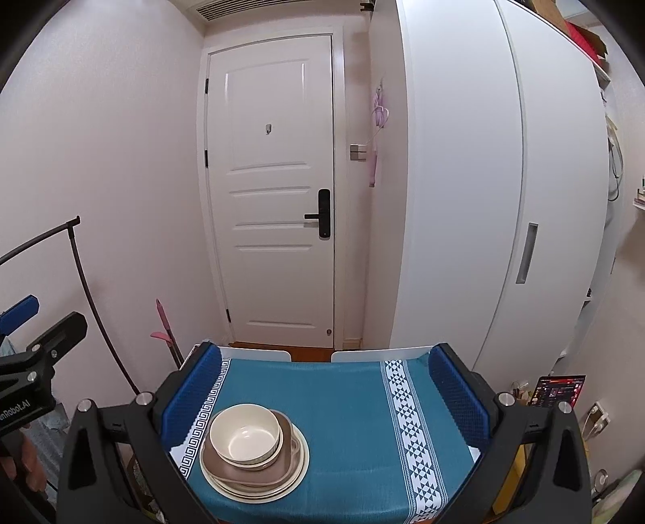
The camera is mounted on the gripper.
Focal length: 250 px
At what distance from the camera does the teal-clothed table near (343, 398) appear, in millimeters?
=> Roughly 495 millimeters from the viewpoint.
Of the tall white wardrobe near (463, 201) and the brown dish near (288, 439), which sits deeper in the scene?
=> The tall white wardrobe, it's more distant.
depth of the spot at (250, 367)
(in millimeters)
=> Approximately 587 millimeters.
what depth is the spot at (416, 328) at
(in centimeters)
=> Depth: 70 centimeters.
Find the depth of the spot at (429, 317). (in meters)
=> 0.68 meters.
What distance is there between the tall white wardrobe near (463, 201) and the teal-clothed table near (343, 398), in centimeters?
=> Roughly 54 centimeters.
